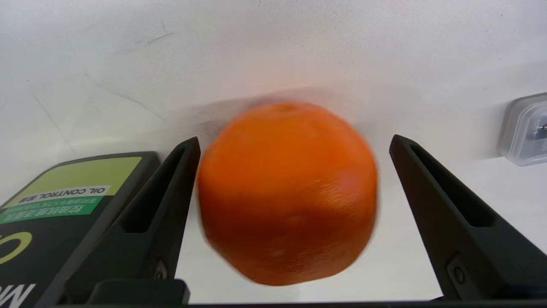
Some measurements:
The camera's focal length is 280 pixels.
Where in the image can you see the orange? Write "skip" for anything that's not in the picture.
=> (x=286, y=192)
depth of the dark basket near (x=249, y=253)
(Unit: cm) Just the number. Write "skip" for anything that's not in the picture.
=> skip
